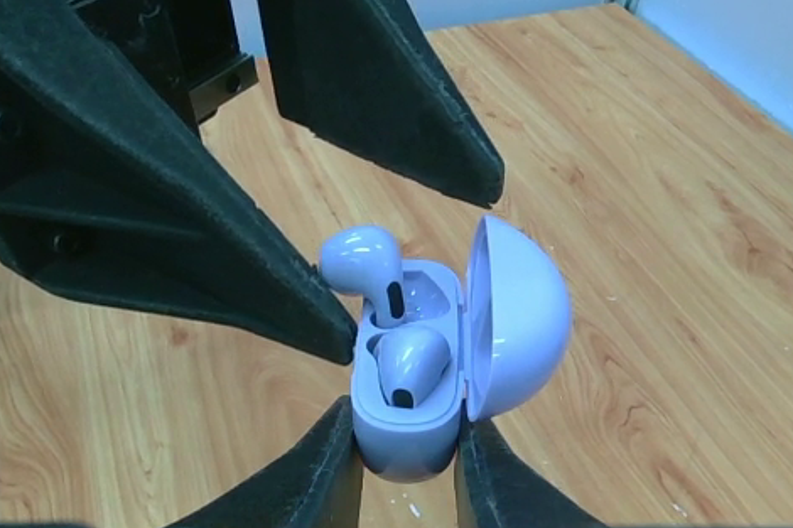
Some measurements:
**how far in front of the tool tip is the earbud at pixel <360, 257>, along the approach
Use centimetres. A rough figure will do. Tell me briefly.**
Close to 1 cm.

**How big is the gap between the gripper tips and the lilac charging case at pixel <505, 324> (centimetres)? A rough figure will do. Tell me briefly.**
approx 5 cm

